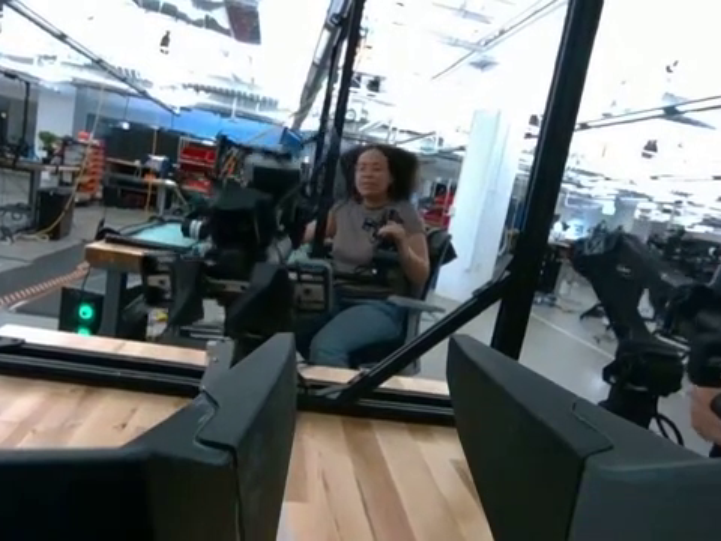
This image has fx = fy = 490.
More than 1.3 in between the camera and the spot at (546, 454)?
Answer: yes
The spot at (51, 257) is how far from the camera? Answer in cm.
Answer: 431.2
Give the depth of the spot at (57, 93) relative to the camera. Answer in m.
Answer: 4.995
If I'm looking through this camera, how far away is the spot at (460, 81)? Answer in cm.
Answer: 483.6
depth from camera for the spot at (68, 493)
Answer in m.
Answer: 0.034
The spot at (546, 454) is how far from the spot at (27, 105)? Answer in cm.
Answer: 623.8
